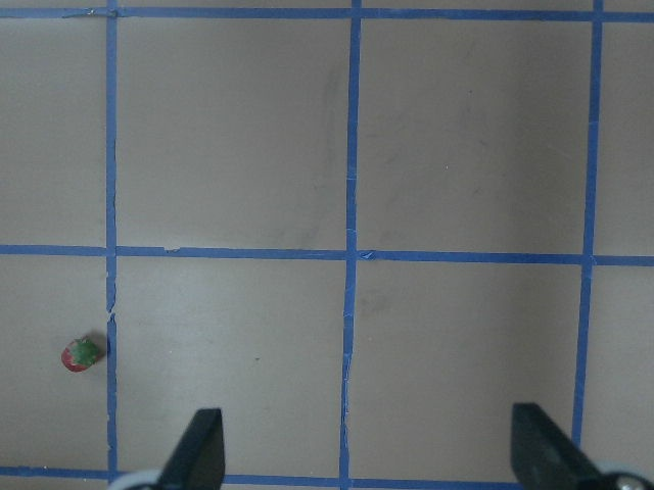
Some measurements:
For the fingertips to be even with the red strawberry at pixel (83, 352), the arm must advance 29cm.
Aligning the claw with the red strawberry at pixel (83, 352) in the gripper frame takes 25cm left and 8cm down.
